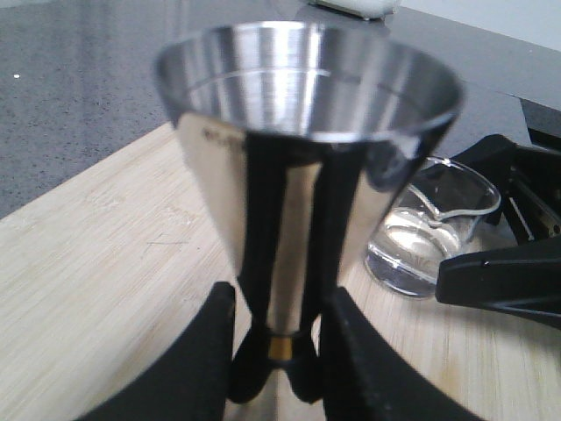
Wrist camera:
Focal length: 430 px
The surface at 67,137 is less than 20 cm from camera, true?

No.

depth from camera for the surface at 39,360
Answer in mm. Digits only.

166

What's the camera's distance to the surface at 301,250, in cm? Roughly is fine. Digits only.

8

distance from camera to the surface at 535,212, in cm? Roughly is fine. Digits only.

24

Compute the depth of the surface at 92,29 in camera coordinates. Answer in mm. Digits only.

506

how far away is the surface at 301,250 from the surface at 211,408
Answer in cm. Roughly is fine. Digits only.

3

